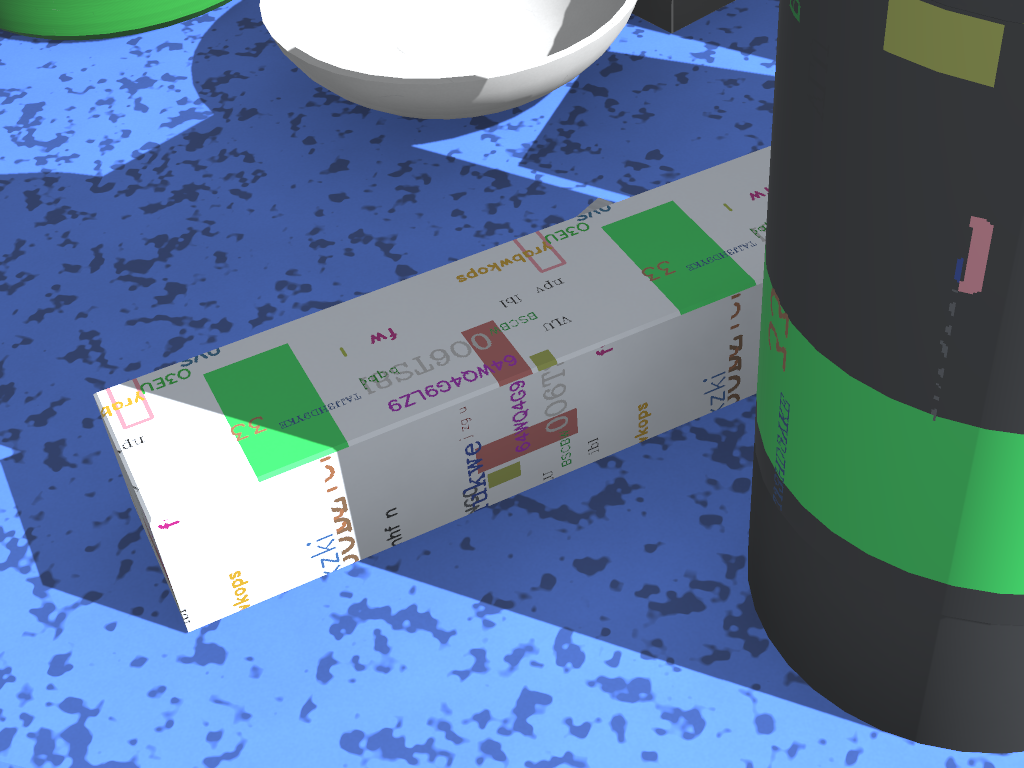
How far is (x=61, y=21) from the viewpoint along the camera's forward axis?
19.69 inches

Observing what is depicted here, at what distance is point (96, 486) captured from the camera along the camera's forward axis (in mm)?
353

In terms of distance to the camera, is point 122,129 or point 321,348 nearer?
point 321,348

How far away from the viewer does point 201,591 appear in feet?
1.02

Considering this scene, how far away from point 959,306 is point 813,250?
0.03 m

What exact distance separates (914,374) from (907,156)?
3.8cm

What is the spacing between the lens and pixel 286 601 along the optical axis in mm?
323

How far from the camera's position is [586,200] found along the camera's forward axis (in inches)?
16.60

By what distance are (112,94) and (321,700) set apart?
25.6 cm

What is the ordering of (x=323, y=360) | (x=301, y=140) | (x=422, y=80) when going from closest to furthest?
(x=323, y=360) < (x=422, y=80) < (x=301, y=140)

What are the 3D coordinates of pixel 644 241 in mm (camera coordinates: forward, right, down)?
(348, 31, -33)

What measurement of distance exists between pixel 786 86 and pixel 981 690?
0.12 meters

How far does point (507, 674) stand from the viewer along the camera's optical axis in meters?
0.30

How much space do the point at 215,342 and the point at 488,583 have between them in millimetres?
112

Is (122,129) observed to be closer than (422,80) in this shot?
No

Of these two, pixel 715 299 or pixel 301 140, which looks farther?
pixel 301 140

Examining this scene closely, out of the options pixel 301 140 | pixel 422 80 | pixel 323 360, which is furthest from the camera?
pixel 301 140

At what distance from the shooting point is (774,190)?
245mm

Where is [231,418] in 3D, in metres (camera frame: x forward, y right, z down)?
(0.314, -0.059, 0.007)

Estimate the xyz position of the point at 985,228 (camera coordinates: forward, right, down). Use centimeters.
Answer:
(20.4, 6.5, -2.1)

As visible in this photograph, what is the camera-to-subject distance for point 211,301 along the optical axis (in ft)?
1.31

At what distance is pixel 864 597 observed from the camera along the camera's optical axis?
26.8 centimetres
